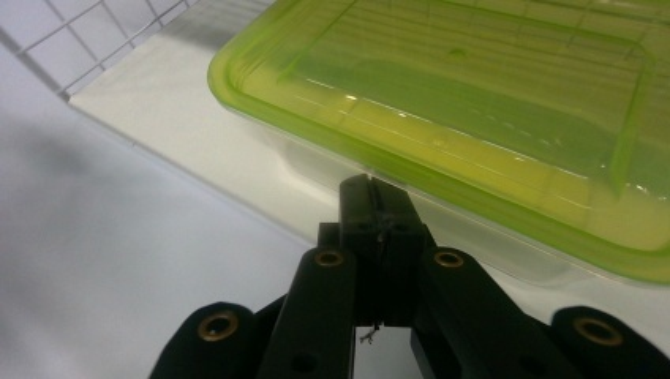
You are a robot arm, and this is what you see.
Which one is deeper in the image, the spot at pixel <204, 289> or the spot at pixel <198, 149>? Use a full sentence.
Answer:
Between the spot at pixel <204, 289> and the spot at pixel <198, 149>, the one that lies farther from the camera is the spot at pixel <198, 149>.
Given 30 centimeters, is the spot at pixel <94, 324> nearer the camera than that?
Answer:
yes
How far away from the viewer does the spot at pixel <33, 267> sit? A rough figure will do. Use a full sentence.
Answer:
The depth of the spot at pixel <33, 267> is 16 centimeters.
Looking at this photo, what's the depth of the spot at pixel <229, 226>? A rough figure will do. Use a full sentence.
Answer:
In camera coordinates, the spot at pixel <229, 226> has a depth of 16 centimeters.
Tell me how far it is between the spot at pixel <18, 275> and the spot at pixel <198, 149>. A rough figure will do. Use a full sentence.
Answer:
The distance separating the spot at pixel <18, 275> and the spot at pixel <198, 149> is roughly 10 centimeters.
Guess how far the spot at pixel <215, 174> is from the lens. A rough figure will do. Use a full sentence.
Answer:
Along the camera's viewing axis, the spot at pixel <215, 174> is 16 centimeters out.
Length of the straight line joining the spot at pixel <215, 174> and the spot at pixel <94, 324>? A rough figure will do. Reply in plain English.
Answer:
Straight-line distance, the spot at pixel <215, 174> to the spot at pixel <94, 324>: 8 centimeters.
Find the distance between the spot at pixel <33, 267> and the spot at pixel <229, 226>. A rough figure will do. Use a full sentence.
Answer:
The estimated distance from the spot at pixel <229, 226> to the spot at pixel <33, 267> is 9 centimeters.
